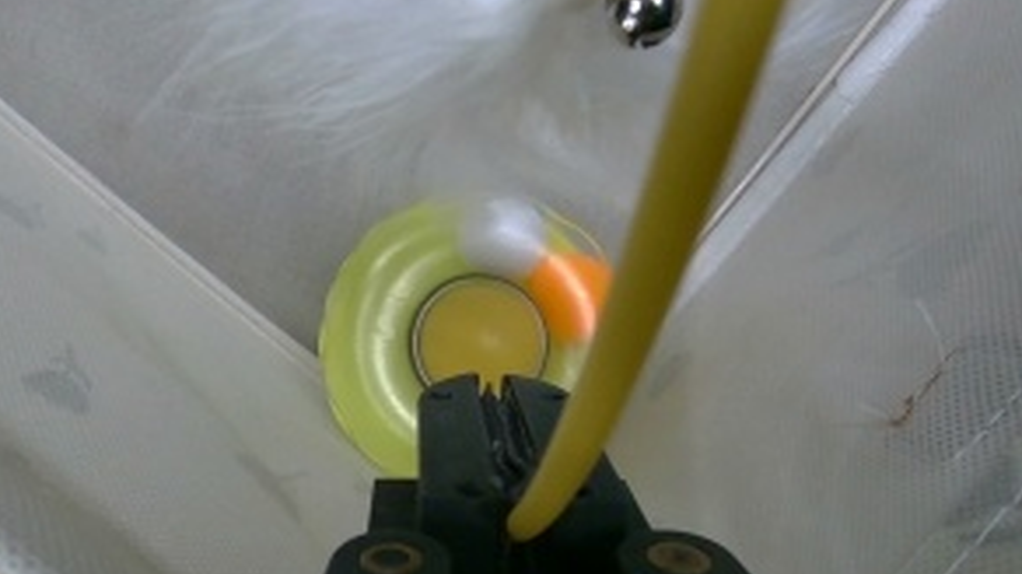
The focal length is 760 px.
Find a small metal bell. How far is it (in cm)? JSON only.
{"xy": [638, 19], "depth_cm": 23.9}
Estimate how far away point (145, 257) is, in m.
0.25
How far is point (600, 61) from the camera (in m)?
0.24
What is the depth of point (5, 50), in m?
0.25
